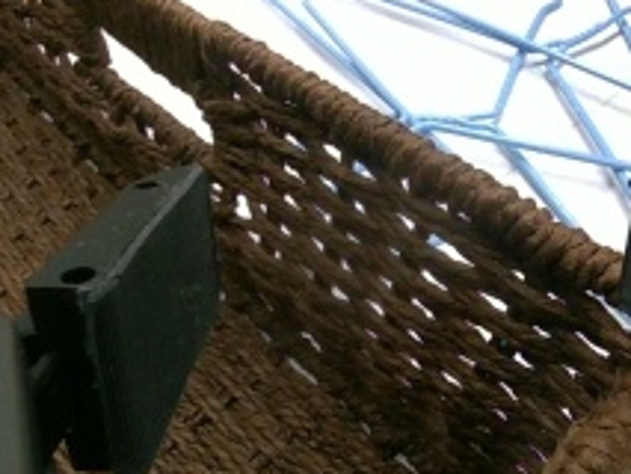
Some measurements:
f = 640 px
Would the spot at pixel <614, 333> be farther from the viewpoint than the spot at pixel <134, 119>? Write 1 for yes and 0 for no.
0
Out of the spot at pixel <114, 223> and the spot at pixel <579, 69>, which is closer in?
spot at pixel <114, 223>
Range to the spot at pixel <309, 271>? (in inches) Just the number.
7.5
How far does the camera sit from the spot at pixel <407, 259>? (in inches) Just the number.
6.0
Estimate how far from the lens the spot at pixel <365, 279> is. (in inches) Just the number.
6.7
